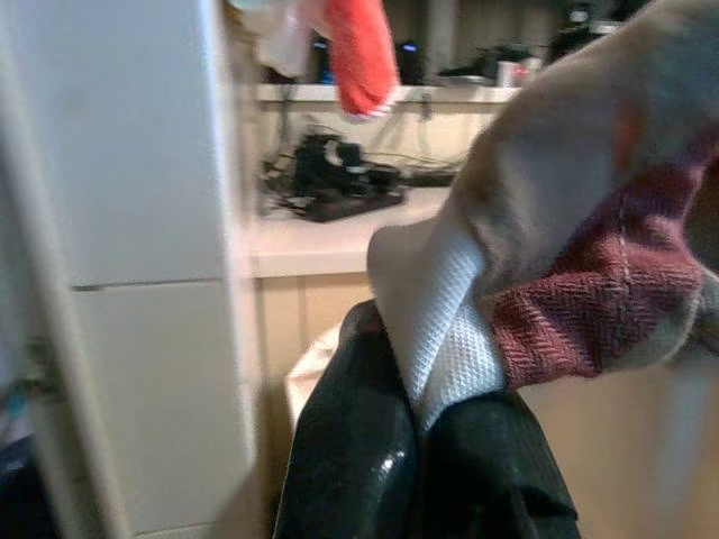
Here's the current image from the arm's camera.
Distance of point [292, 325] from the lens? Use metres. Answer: 0.665 meters
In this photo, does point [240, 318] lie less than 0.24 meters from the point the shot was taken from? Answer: nope
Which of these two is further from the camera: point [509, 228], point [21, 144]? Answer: point [21, 144]
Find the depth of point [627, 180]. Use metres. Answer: 0.067 meters
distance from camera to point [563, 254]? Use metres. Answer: 0.067 meters
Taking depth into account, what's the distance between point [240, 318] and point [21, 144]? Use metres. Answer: 0.203 meters
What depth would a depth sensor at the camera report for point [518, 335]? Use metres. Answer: 0.063 meters
